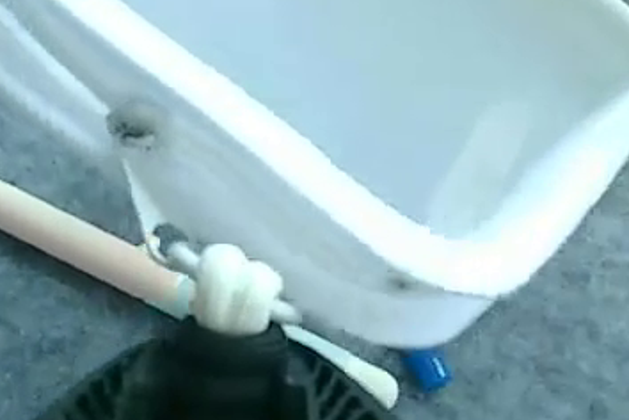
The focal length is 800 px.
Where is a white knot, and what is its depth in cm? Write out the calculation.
Location: (238, 287)
Endpoints: (196, 278), (273, 305)
Apparent size = √((273 - 196)² + (305 - 278)²) = 82 px
True size ≈ 1.3 cm
Depth = focal length · true size / apparent size = 800 · 1.3 / 82 = 12.7 cm
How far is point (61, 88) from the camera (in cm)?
15.0
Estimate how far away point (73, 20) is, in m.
0.141
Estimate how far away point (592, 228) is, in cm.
23.8
